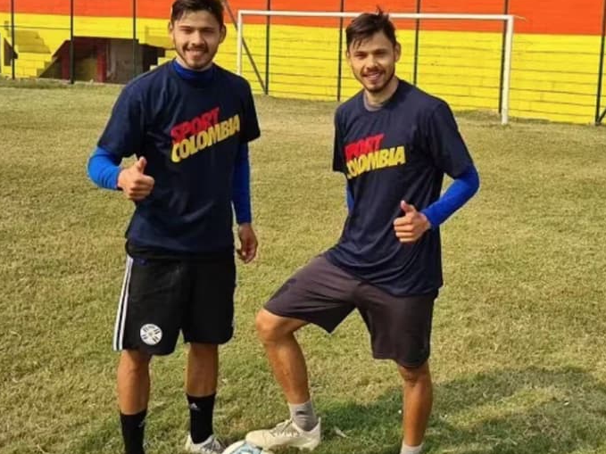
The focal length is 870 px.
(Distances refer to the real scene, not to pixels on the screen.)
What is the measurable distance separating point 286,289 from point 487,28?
1981 cm

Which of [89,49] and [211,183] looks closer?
[211,183]

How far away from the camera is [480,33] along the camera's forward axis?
21.7 metres

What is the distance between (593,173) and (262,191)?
4.10m

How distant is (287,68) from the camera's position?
23933mm

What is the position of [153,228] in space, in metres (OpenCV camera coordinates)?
(-0.52, 0.01, 3.04)

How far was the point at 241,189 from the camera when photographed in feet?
11.0

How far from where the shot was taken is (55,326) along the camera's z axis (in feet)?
15.5

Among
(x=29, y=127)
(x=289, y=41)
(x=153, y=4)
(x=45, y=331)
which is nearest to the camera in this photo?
(x=45, y=331)

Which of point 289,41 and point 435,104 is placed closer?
point 435,104

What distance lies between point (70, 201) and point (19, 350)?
12.4 feet

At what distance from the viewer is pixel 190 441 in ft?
10.9

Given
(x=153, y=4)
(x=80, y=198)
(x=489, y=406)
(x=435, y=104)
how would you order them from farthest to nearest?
1. (x=153, y=4)
2. (x=80, y=198)
3. (x=489, y=406)
4. (x=435, y=104)

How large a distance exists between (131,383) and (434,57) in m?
20.1

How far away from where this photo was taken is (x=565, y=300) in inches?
210

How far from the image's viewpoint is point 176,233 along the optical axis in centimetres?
304

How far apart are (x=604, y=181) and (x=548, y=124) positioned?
792cm

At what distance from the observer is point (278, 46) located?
24.3 m

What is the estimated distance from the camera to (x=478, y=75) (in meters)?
21.4

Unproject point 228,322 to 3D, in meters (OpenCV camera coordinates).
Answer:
(-0.27, 0.35, 3.17)

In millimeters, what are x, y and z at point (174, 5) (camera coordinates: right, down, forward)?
(-434, -748, 2967)

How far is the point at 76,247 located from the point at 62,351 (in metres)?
2.08

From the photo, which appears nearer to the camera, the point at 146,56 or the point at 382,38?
the point at 382,38
